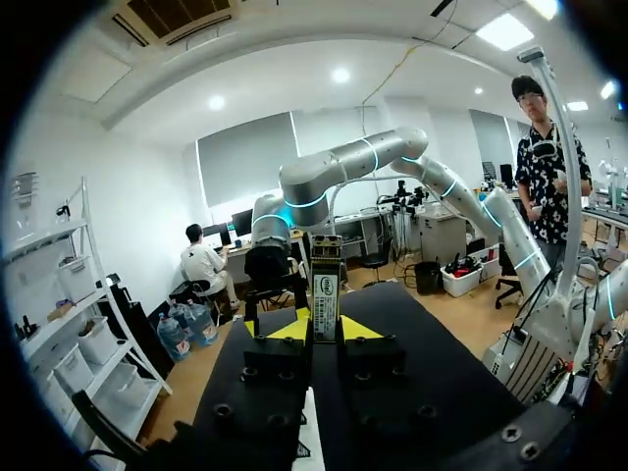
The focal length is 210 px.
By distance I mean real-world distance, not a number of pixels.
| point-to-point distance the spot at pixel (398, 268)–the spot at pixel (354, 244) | 0.79 m |
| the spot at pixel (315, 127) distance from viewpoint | 2.92 m |
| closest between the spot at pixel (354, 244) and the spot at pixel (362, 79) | The spot at pixel (362, 79) |
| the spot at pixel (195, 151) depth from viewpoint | 2.77 m |
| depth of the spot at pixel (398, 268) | 2.62 m |
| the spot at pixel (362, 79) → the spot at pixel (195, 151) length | 2.82 m |
